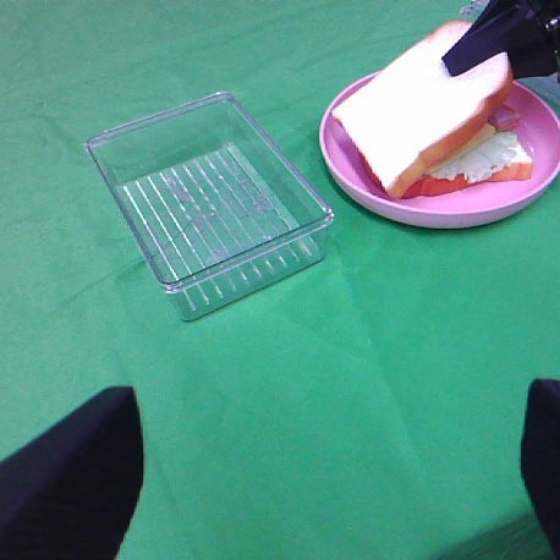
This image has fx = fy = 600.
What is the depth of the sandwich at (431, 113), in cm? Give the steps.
Real size ≈ 13.1 cm
Edge pixels: (348, 133), (508, 95)
Apparent size = √((508 - 348)² + (133 - 95)²) = 164 px
Depth = focal length × real size / apparent size = 600 × 13.1 / 164 = 47.9 cm
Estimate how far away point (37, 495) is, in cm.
8.1
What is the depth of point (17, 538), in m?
0.075
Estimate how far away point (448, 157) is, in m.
0.494
